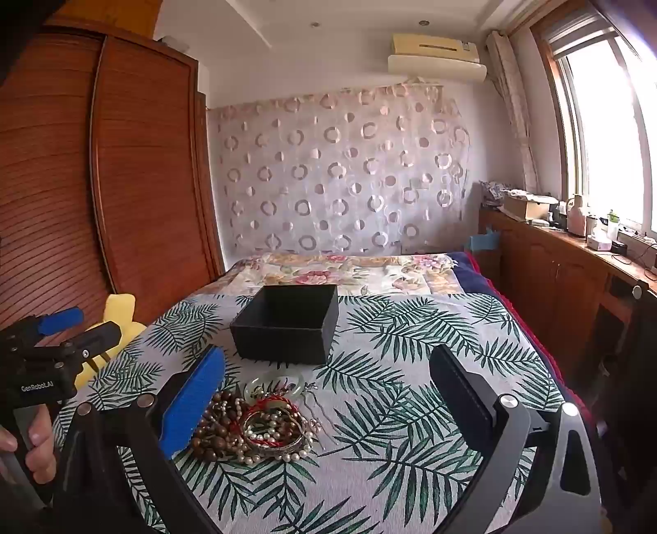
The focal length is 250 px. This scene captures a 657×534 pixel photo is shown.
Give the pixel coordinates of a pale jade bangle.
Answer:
(273,379)

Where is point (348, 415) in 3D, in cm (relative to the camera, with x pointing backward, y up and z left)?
(-23.5, -14.4, -2.2)

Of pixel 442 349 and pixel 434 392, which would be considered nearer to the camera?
pixel 442 349

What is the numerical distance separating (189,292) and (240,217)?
4.107 ft

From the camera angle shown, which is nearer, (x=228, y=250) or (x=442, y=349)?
(x=442, y=349)

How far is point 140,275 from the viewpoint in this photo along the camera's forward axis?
889mm

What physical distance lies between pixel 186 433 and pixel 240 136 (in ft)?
8.170

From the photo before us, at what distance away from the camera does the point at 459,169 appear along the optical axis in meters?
1.838

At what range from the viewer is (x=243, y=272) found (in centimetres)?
137.3

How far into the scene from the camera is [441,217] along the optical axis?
6.599 ft

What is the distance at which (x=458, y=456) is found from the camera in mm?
163

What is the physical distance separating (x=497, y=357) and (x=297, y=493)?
0.942ft

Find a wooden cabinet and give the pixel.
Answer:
[566,263]

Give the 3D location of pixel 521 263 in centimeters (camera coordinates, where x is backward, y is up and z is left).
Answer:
(-133.7, 9.6, -130.8)

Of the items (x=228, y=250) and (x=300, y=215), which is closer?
(x=300, y=215)

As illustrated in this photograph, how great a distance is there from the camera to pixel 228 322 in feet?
1.425

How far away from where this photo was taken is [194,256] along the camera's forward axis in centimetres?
130.0

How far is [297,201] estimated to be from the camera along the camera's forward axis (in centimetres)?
217.9

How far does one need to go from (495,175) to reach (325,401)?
7.942ft
